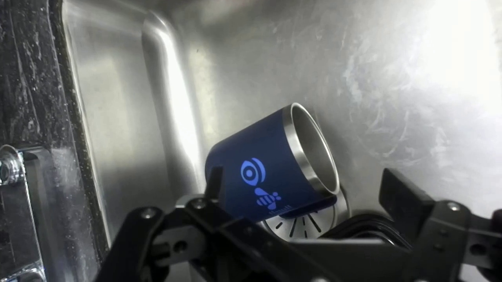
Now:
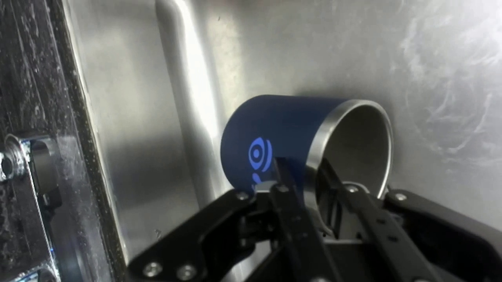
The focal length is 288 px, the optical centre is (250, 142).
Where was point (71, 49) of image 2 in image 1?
[71, 71]
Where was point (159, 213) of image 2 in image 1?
hidden
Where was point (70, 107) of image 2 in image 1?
[68, 120]
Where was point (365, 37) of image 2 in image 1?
[317, 68]
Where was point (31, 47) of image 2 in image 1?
[32, 68]
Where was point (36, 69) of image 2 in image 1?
[34, 88]
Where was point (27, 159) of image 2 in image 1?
[23, 168]
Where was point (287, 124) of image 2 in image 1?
[258, 132]
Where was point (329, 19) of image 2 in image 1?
[290, 54]
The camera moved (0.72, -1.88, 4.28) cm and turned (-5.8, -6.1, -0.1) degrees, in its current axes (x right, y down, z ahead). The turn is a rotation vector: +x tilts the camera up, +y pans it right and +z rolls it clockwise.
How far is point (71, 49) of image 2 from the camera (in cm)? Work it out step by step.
Match in image 1: (71, 71)
Lens distortion: small
Without the rotation = (71, 71) rotated by (5.8, 6.1, 0.1) degrees = (107, 44)
Parallax in x = 107 - 71 = 36 px
Pixels from centre = 107 - 250 = -143 px
Depth = (focal length * move right - pixels from centre * move ahead) / parallax = (288 * 0.72 - (-143) * 4.28) / 36 = (207.36 - (-612.04)) / 36 = 819.4 / 36 = 22.8 cm
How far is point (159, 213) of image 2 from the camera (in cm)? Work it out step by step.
Match in image 1: hidden, so can't triangulate
Estimated depth: about 29.2 cm
